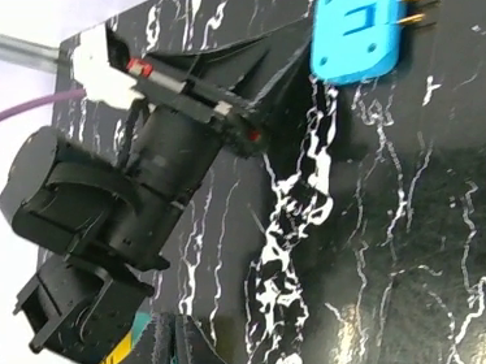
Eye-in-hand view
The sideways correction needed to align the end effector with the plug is 11.4 cm to the right.
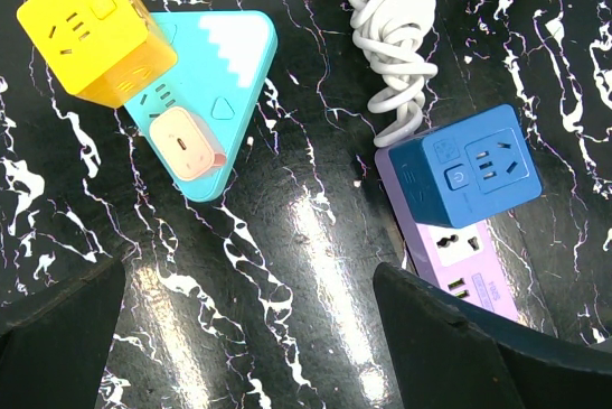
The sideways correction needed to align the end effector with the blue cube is 12.4 cm to the right.
